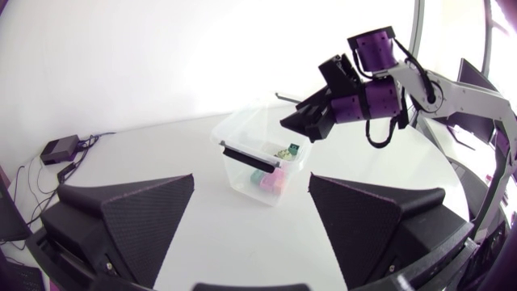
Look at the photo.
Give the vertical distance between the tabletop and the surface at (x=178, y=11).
~434 mm
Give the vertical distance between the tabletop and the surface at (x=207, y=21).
~386 mm
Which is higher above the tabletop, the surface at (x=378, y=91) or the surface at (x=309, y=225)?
the surface at (x=378, y=91)
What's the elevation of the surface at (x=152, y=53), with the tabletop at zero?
~295 mm
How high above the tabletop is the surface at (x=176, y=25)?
~383 mm
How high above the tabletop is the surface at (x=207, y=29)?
~356 mm
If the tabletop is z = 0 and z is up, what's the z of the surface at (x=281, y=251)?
~0 mm
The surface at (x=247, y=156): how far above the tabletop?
~164 mm
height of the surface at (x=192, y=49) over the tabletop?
~286 mm
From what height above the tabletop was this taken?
~390 mm
